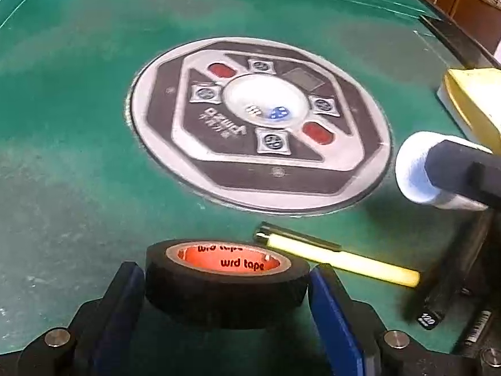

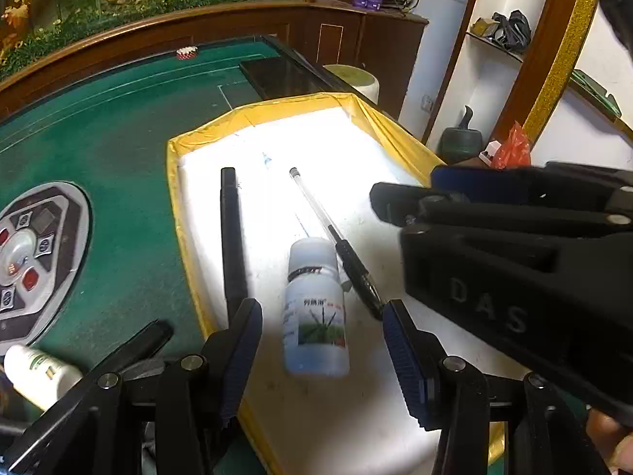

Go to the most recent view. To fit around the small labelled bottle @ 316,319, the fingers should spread 3 cm.
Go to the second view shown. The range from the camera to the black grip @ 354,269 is 19 cm.
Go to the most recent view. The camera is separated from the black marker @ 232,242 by 19 cm.
